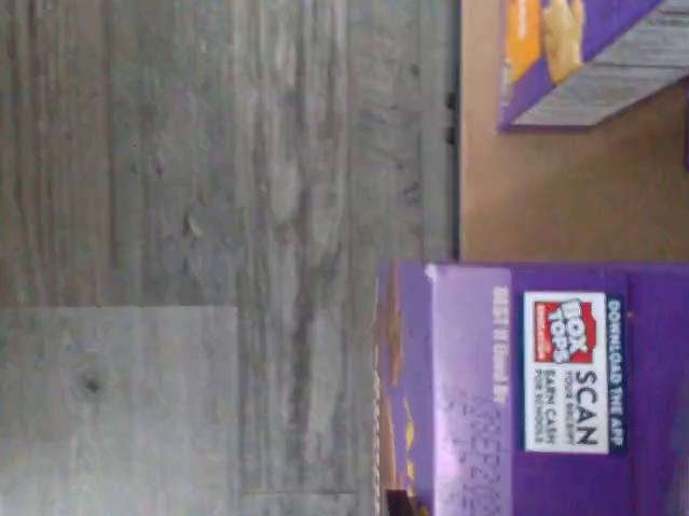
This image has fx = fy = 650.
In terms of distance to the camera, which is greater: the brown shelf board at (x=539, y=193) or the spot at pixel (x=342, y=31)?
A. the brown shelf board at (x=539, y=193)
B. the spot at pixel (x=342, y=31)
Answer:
B.
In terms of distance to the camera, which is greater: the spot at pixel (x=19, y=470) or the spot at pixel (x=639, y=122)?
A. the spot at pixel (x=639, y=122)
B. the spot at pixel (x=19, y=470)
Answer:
B.
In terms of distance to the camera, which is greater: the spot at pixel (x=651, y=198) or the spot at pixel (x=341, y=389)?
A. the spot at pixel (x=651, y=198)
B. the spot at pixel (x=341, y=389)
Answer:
B.
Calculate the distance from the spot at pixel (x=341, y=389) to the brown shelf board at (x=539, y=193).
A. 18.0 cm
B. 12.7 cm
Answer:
A.
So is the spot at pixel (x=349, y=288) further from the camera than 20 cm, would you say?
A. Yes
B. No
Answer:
A.
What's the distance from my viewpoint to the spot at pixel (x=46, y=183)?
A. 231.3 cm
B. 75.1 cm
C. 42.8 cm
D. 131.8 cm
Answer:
C.
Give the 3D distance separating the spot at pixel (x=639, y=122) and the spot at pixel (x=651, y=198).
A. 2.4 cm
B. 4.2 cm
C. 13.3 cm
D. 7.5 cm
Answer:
B.
